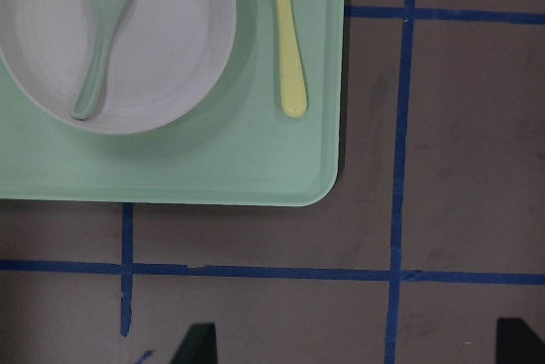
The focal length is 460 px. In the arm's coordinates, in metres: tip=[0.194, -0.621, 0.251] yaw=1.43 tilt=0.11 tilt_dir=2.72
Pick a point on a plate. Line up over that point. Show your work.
Plate: at (172, 44)
Spot straight below the gripper: (326, 229)
Gap right in the image: about -0.131 m
Gap up in the image: about 0.168 m
Image right, in the arm's axes = (cos(yaw), sin(yaw)) = (cos(1.43), sin(1.43)) = (0.140, 0.990)
Image up, in the arm's axes = (-sin(yaw), cos(yaw)) = (-0.990, 0.140)
Move = gap right * image right + gap up * image up = -0.131 * (0.140, 0.990) + 0.168 * (-0.990, 0.140) = (-0.185, -0.106) m
New position = tip + move = (0.194, -0.621) + (-0.185, -0.106) = (0.009, -0.727) m
Length of the move = sqrt((-0.185)^2 + (-0.106)^2) = 0.213 m
Lined up before the move (within 0.02 m)? 0.213 >= 0.02, so no
